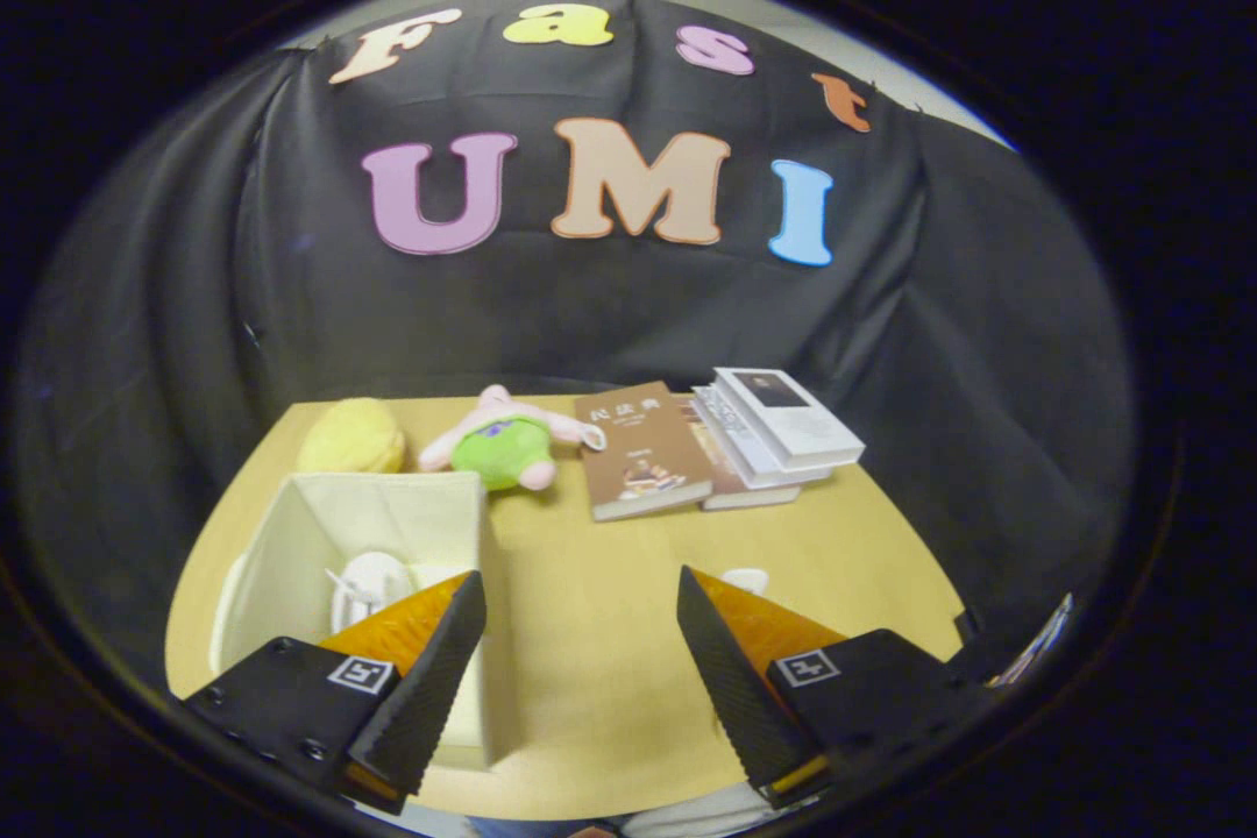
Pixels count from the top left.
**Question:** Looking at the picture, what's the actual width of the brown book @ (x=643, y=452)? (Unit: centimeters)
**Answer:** Something like 16.6 centimeters.

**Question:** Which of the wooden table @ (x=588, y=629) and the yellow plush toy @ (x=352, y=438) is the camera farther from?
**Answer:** the yellow plush toy

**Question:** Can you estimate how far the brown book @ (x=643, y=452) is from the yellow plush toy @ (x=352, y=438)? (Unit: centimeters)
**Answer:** Around 41.6 centimeters.

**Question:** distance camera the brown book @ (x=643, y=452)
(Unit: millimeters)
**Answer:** Depth: 536 millimeters.

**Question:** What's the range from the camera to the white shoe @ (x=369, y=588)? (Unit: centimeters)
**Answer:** About 30.7 centimeters from the camera.

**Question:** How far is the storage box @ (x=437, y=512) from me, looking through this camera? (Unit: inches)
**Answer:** It's roughly 13.2 inches from the lens.

